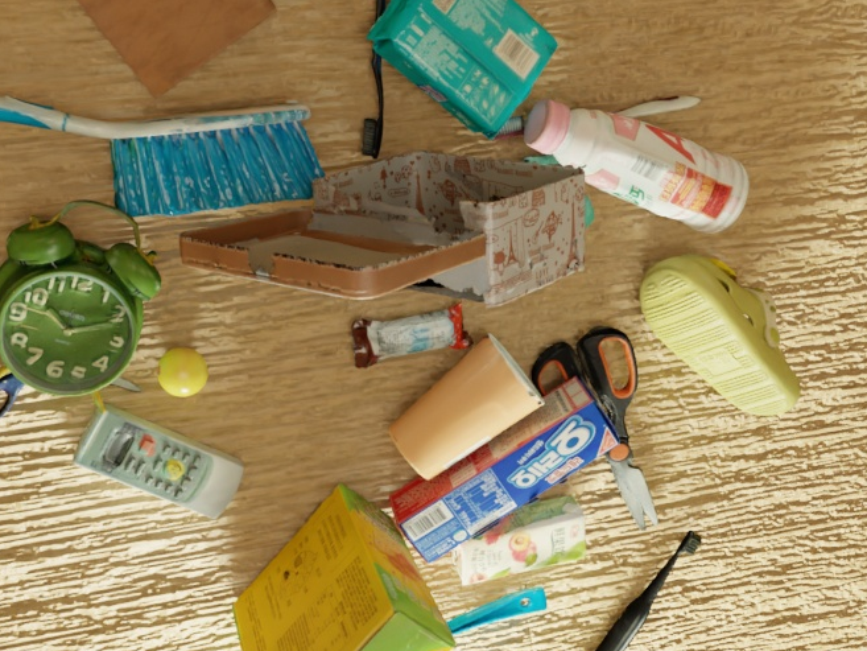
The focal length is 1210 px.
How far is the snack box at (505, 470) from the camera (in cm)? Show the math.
Opposite edges: (403, 536), (601, 408)
Actual span across the view: about 20.9 cm
Span in pixels = sqrt((601 - 403)^2 + (536 - 408)^2) = 236 px
Distance from the camera = focal length * actual span / span in pixels = 1210 * 20.9 / 236 = 107.2 cm
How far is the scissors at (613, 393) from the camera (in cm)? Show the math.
Opposite edges: (538, 356), (658, 521)
Actual span across the view: about 19.1 cm
Span in pixels = sqrt((658 - 538)^2 + (521 - 356)^2) = 204 px
Distance from the camera = focal length * actual span / span in pixels = 1210 * 19.1 / 204 = 113.3 cm
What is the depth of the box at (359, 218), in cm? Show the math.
Opposite edges: (180, 234), (585, 257)
Actual span across the view: about 28.9 cm
Span in pixels = sqrt((585 - 180)^2 + (257 - 234)^2) = 406 px
Distance from the camera = focal length * actual span / span in pixels = 1210 * 28.9 / 406 = 86.1 cm
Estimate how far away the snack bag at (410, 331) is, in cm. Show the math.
Opposite edges: (353, 345), (463, 324)
Actual span across the view: about 9.6 cm
Span in pixels = sqrt((463 - 353)^2 + (345 - 324)^2) = 112 px
Distance from the camera = focal length * actual span / span in pixels = 1210 * 9.6 / 112 = 103.7 cm
